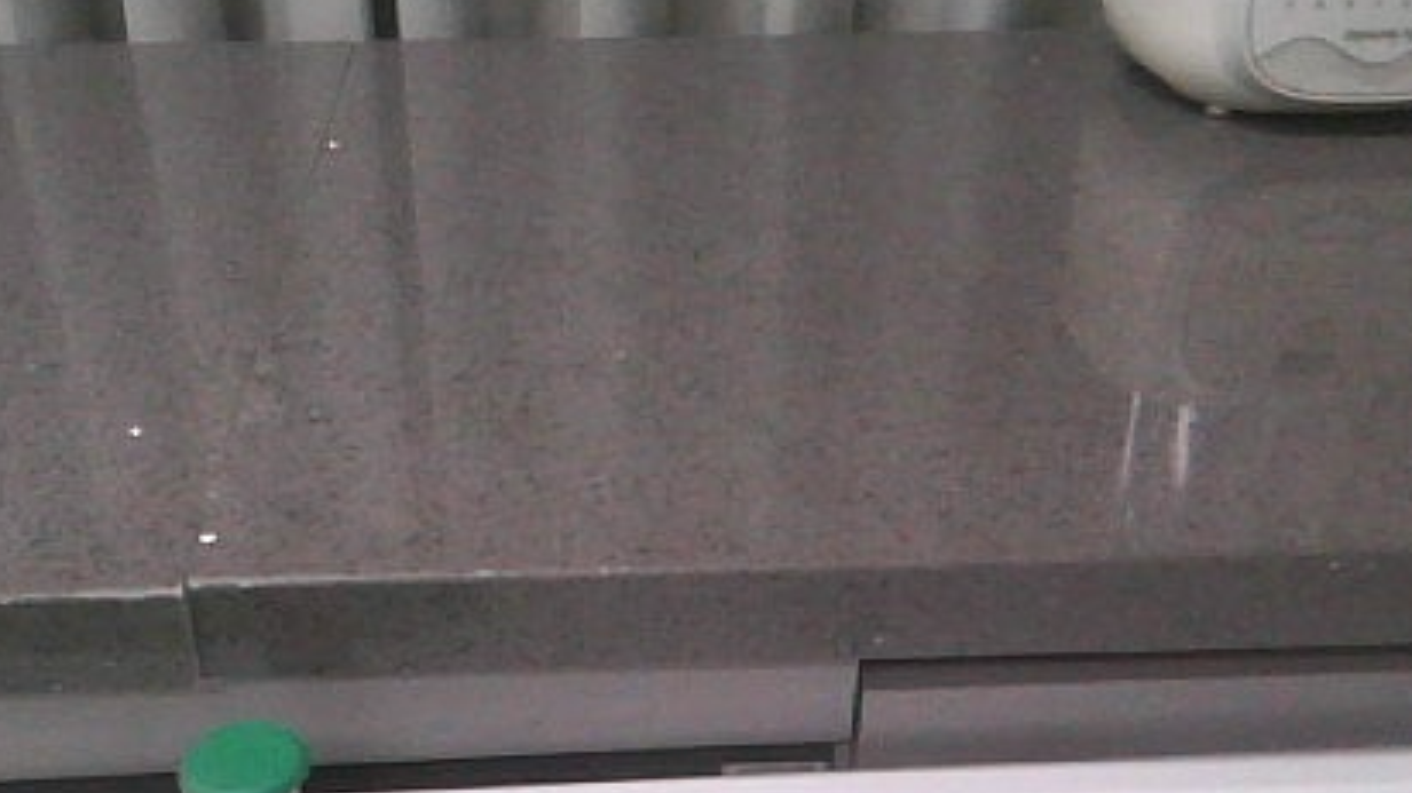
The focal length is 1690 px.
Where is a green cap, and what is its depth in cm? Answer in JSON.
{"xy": [245, 767], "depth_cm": 50.7}
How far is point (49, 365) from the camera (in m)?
0.692
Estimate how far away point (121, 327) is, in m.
0.720
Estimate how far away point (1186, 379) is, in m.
0.680
